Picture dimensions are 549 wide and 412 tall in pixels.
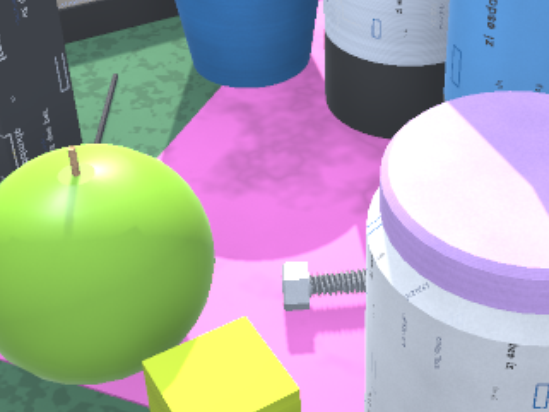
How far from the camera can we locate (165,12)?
551 mm

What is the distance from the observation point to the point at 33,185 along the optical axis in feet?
1.072

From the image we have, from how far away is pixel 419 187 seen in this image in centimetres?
25.8

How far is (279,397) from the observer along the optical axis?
30.5 cm
